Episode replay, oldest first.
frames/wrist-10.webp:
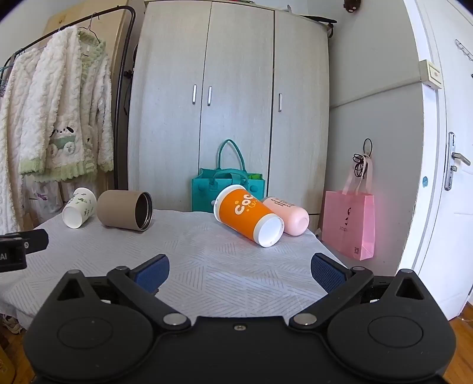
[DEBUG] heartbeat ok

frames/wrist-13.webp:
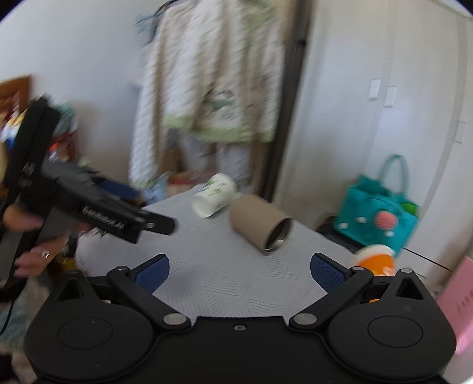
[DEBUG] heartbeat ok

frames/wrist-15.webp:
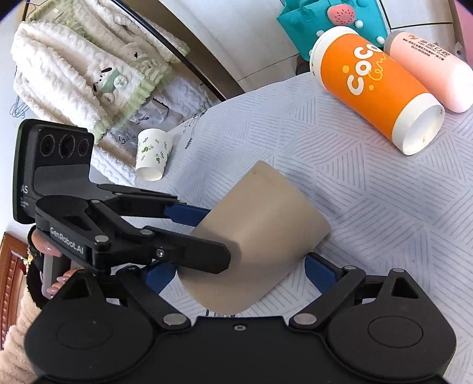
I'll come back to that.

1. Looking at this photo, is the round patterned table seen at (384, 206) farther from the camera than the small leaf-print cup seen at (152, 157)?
no
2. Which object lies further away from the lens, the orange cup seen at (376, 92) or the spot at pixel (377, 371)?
orange cup seen at (376, 92)
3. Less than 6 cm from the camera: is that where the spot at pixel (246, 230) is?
no
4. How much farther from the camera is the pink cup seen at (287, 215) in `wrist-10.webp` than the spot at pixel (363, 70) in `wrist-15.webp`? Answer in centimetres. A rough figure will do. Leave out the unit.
28
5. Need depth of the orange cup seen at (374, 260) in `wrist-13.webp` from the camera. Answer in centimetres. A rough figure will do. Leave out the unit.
31
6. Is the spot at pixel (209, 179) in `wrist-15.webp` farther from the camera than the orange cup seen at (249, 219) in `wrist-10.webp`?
no
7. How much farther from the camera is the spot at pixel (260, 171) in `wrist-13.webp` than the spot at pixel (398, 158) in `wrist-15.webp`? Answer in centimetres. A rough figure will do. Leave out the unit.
109
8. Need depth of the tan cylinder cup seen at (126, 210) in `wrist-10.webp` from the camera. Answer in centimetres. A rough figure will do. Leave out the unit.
37
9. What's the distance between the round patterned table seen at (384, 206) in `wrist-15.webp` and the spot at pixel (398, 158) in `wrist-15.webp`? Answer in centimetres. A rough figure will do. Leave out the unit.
5
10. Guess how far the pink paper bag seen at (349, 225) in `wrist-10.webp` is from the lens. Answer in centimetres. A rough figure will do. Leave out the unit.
86
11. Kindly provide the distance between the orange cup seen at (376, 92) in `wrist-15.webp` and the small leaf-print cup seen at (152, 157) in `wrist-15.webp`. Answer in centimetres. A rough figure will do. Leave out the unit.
34
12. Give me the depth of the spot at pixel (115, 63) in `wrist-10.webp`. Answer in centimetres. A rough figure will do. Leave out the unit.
87
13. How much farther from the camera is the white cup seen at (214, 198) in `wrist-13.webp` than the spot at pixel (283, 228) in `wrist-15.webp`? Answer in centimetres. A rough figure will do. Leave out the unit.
32
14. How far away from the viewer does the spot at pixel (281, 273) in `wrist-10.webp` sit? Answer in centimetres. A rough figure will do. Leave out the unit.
30
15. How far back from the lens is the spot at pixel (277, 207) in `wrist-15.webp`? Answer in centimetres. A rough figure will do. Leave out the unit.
11
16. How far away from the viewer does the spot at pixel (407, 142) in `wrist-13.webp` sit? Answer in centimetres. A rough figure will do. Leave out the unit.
67
